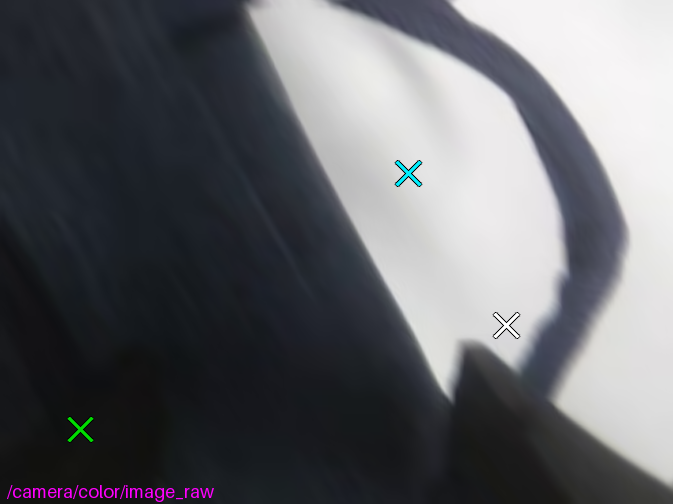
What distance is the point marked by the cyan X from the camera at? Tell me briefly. It's about 30.4 cm away.
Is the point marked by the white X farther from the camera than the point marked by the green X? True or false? True
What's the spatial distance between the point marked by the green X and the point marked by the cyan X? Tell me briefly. 23.3 cm or so.
